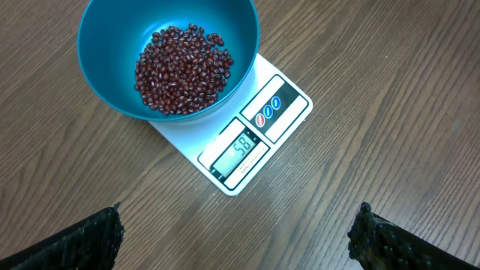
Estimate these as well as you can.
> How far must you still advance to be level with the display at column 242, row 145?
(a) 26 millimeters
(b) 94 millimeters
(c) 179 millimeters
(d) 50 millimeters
(c)
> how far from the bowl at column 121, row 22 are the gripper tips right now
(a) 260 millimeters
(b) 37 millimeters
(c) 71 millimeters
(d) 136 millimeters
(a)
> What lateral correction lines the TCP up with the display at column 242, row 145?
right by 2 millimeters
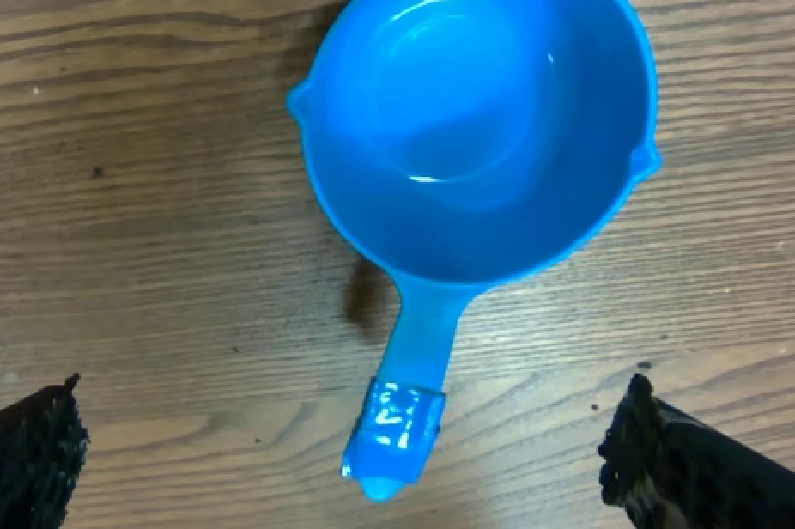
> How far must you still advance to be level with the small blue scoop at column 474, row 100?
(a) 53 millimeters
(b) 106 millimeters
(b)
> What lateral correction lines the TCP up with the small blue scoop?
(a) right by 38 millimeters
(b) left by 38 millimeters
(a)
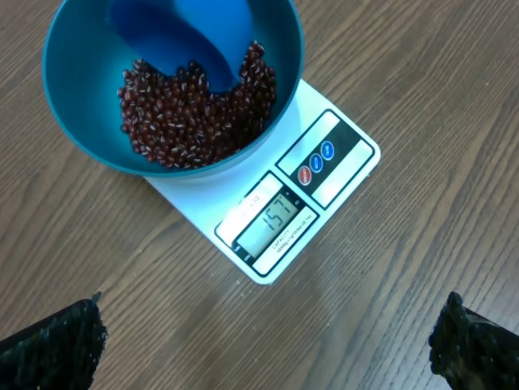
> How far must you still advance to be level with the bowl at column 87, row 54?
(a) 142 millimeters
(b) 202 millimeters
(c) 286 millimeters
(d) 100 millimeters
(b)
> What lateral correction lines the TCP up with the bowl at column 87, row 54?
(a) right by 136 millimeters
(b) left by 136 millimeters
(b)
